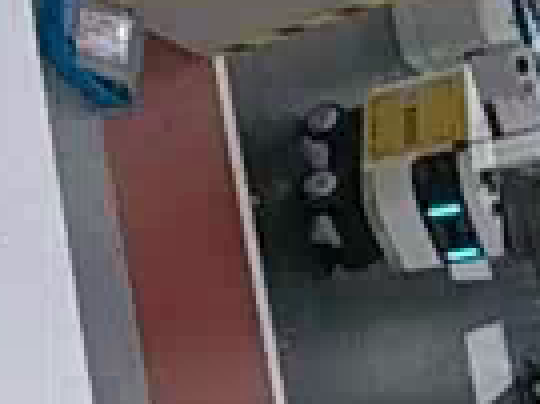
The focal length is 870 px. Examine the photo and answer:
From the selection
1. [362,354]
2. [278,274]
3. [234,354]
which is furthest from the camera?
[362,354]

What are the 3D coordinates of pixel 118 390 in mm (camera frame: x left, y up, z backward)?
(373, -462, -2087)

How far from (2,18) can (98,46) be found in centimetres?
165.7

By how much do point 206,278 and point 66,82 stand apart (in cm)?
83.2

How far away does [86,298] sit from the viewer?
6.727ft

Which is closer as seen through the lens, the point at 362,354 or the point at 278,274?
the point at 278,274

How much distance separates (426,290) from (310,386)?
7.915ft

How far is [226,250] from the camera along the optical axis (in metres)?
2.894

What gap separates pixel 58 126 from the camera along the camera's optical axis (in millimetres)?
2098

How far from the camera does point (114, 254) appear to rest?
2.215 metres

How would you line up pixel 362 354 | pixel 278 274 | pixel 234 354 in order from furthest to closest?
pixel 362 354
pixel 278 274
pixel 234 354

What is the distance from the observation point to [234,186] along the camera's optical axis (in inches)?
121.47

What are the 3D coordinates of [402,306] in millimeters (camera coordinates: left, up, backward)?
(-692, -577, -4974)

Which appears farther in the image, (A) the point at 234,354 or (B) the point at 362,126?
(B) the point at 362,126

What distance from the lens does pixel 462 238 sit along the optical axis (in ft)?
11.969

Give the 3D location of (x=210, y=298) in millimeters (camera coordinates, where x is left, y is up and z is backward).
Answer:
(192, -297, -2702)

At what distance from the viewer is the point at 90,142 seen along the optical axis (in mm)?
2226

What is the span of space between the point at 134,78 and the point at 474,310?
211.36 inches

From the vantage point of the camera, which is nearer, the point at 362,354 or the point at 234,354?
the point at 234,354

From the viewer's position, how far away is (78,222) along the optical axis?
2.085 m

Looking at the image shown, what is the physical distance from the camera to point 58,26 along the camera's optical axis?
2.039 meters

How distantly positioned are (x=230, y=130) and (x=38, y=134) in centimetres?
266.8

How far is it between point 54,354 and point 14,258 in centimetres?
5.7
